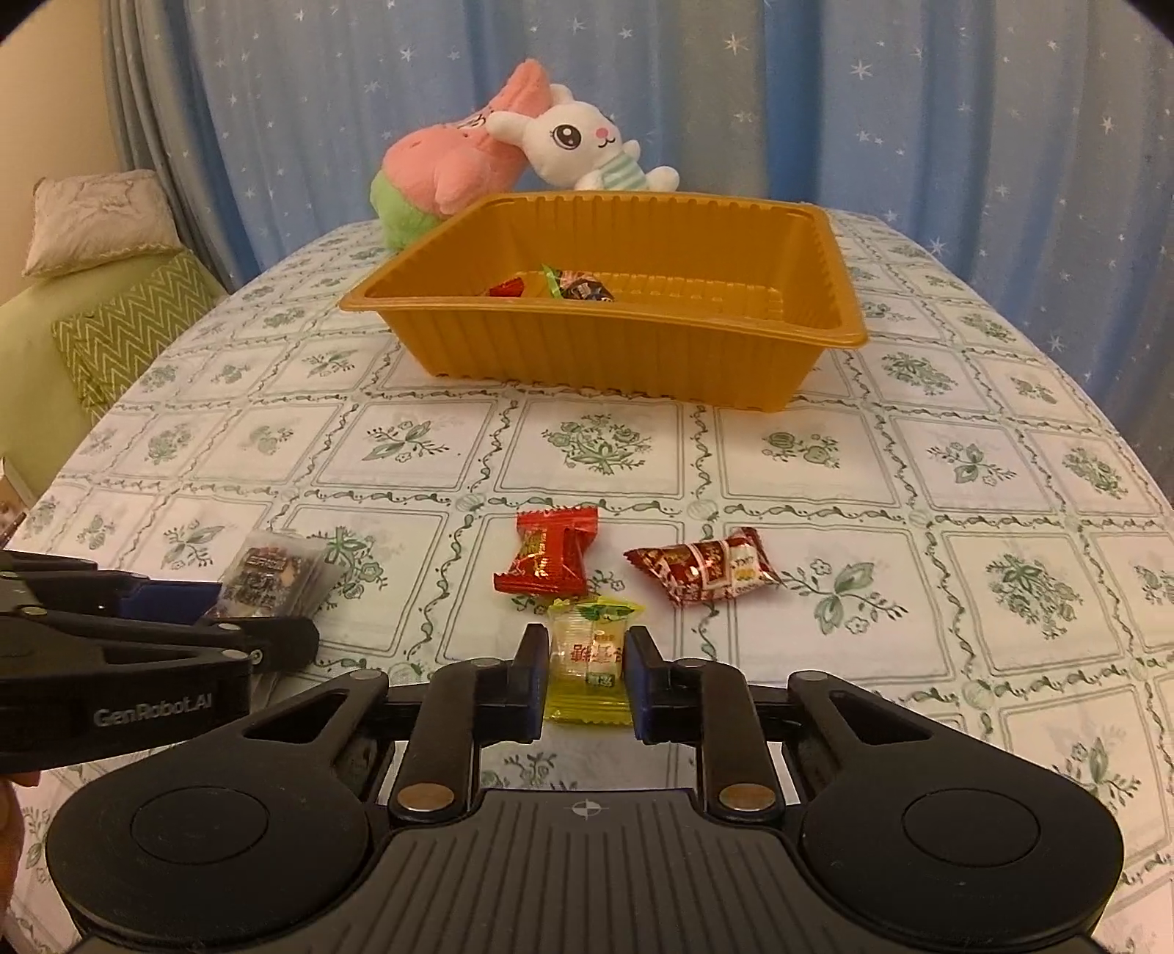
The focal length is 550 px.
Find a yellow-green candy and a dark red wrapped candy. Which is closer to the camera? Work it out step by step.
Yellow-green candy: at (592, 654), depth ≈ 13.2 cm
Dark red wrapped candy: at (705, 564), depth ≈ 18.5 cm
Depths: 13.2 < 18.5
Closer: yellow-green candy
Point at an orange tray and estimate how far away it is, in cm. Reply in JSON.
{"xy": [618, 349], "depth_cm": 25.9}
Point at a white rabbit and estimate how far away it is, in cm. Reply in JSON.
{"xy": [579, 146], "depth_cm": 44.4}
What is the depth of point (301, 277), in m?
0.51
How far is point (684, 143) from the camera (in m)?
0.63
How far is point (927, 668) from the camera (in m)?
0.16
